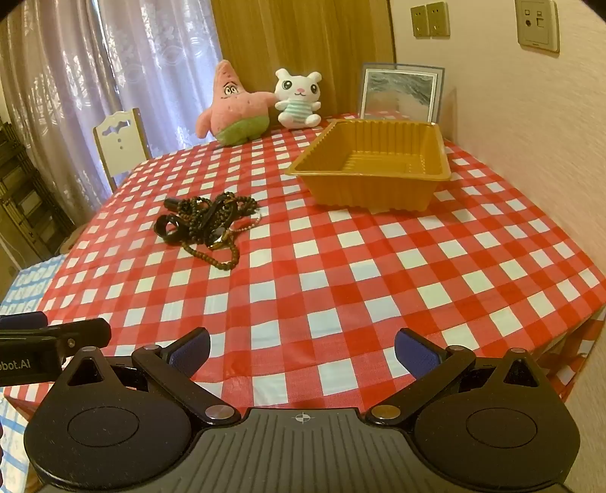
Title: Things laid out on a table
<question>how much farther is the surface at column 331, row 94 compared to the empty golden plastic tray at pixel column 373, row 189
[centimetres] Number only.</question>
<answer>39.0</answer>
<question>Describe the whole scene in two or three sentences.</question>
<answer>A robot gripper with two dark jaws faces a table covered in a red-and-white checked cloth. On the table are a tangled pile of dark beaded strands, a golden plastic tray, a pink starfish plush, a white plush and a framed picture. Behind it are pale curtains, a white chair, a wooden panel and a light wall with outlet plates.</answer>
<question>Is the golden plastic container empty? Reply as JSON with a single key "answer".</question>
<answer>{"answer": "yes"}</answer>
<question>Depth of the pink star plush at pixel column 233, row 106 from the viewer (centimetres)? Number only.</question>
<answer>61.7</answer>
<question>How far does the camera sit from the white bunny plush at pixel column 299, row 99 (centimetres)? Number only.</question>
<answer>64.6</answer>
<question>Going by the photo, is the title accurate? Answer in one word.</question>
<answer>Yes</answer>
